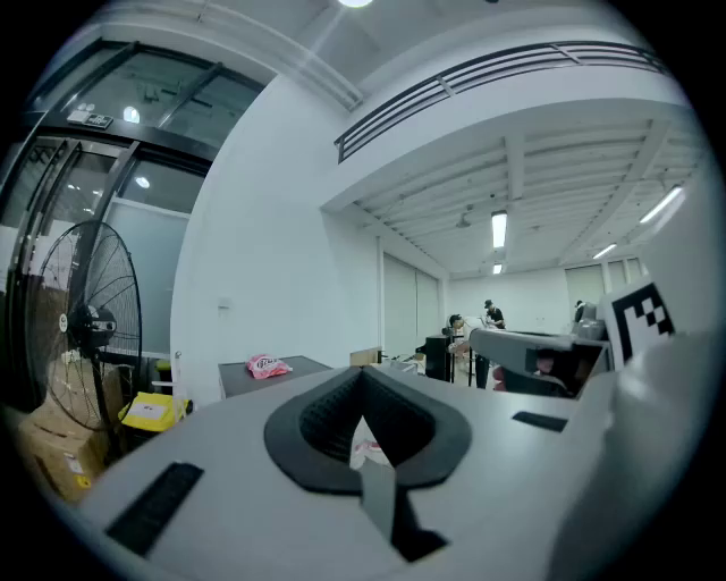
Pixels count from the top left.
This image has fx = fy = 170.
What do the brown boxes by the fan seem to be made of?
They seem to be made of cardboard.
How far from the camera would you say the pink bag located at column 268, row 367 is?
Depth: 0.80 m.
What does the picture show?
A fisheye view from a gripper over a pale table in a white-walled, high-ceilinged room, with a large fan on the left and people working in the background.
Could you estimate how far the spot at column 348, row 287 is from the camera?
It's 2.02 m away.
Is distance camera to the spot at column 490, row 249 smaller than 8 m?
yes
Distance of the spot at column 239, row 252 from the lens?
Close to 1.16 m.
